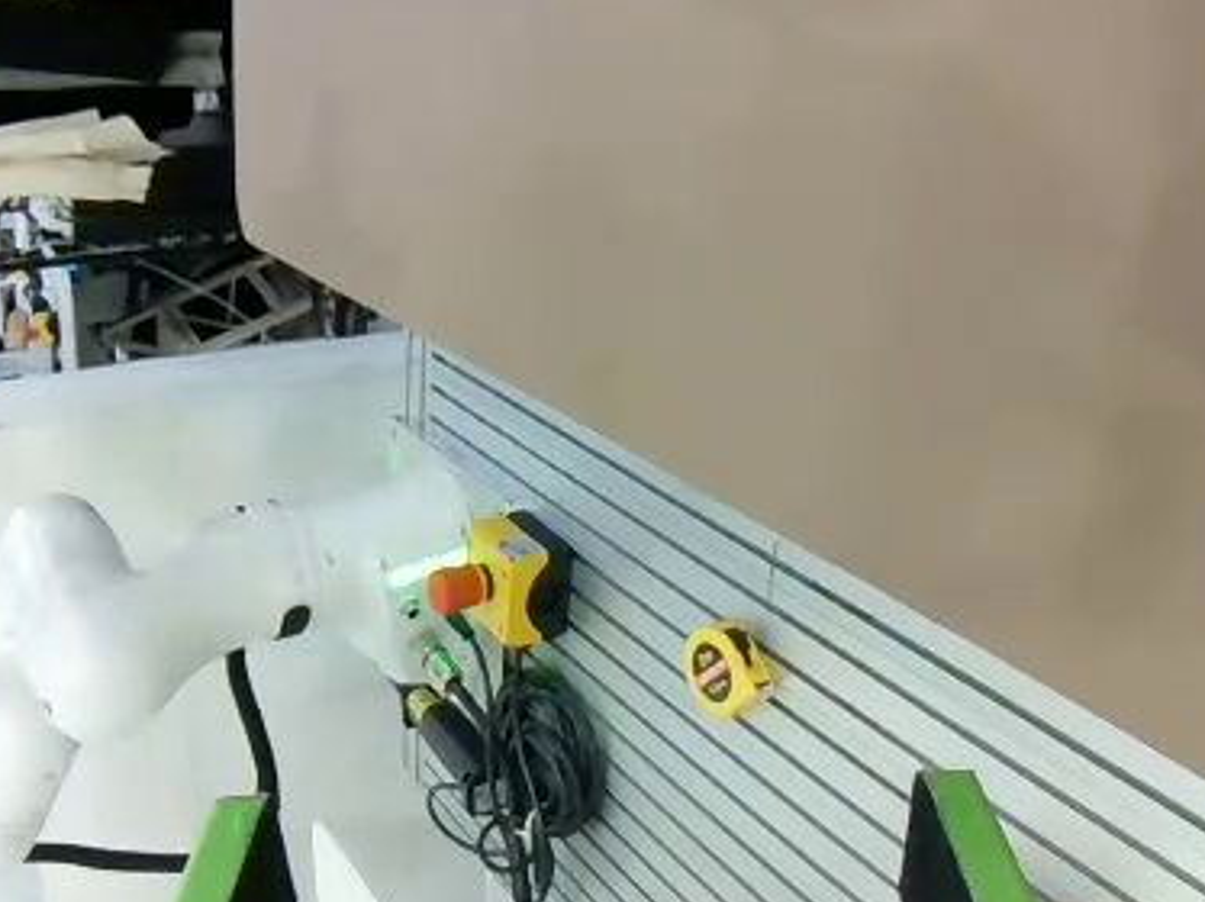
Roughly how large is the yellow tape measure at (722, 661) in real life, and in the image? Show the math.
Actual size: about 5.7 cm
Edges: (706, 628), (747, 709)
Size in the image = sqrt((747 - 706)^2 + (709 - 628)^2) = 91 px
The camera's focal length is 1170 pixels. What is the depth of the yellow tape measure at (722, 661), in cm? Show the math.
Distance = focal length * actual size / size in the image = 1170 * 5.7 / 91 = 73.3 cm
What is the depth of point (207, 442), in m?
2.036
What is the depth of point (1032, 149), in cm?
34.8
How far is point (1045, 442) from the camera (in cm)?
36.6
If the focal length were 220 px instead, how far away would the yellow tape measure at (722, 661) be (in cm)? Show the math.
Distance = focal length * actual size / size in the image = 220 * 5.7 / 91 = 13.8 cm
